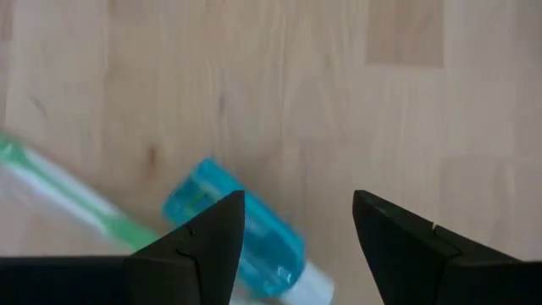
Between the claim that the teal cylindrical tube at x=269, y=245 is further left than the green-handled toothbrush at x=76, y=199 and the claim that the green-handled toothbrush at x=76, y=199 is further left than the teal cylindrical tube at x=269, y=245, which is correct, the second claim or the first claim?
The second claim
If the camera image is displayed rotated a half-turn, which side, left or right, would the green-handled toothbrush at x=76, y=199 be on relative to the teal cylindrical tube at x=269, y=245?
Right
